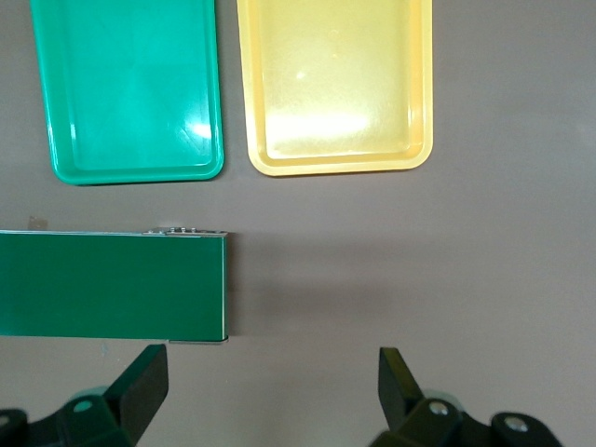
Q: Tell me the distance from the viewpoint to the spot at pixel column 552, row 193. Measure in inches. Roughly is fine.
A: About 22in from the camera.
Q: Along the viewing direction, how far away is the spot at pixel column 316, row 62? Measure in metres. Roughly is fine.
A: Approximately 0.52m.
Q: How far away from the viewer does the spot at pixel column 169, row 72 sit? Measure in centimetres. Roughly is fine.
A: 53cm or so.
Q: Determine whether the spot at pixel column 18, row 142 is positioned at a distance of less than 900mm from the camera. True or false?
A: True
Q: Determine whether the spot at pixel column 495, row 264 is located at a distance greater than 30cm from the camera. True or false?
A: True
